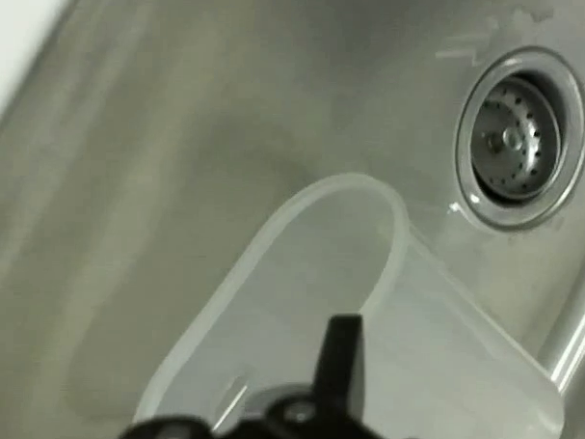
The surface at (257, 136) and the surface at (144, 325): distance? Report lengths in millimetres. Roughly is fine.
approx 108 mm
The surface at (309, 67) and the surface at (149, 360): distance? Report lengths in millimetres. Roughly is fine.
approx 167 mm
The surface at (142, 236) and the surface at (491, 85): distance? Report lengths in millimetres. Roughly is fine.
approx 221 mm
